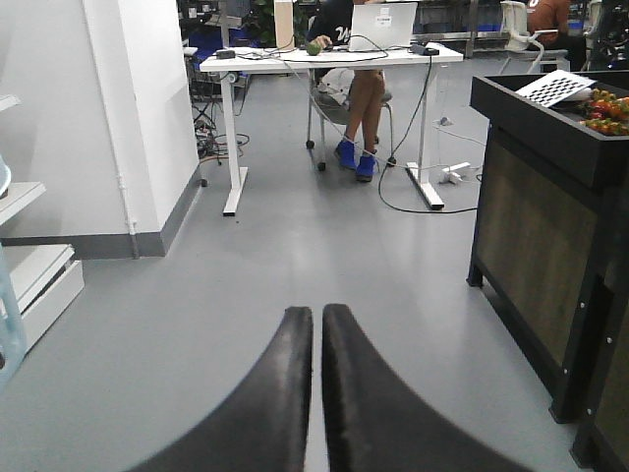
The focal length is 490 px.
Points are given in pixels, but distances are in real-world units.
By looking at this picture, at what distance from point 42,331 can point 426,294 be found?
4.376 feet

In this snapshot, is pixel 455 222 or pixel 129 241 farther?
pixel 455 222

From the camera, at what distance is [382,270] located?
196.3cm

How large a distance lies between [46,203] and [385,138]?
2324mm

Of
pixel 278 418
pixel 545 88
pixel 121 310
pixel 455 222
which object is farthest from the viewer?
pixel 455 222

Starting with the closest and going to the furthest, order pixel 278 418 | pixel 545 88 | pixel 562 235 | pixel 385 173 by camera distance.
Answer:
pixel 278 418, pixel 562 235, pixel 545 88, pixel 385 173

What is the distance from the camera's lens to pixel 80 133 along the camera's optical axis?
6.241 feet

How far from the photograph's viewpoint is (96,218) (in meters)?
2.058

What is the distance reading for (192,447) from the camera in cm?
6.3

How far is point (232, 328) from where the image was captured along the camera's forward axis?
1.649 meters

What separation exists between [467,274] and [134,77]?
149.1 cm

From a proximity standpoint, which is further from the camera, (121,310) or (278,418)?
(121,310)

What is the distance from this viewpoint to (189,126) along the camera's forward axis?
267.6 centimetres

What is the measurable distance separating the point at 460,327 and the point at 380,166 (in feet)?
5.315

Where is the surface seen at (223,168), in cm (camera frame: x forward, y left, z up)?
(316.0, 57.1, 33.4)

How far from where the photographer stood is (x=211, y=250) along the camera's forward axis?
215.4cm

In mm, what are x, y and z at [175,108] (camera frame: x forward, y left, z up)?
(2415, 672, 550)

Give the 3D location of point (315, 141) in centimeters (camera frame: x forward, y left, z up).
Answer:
(360.2, -3.1, 58.5)

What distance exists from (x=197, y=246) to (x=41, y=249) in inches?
23.86

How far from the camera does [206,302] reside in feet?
5.893

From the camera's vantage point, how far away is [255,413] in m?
0.073

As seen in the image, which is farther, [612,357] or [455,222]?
[455,222]

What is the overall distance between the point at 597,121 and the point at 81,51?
5.505 ft
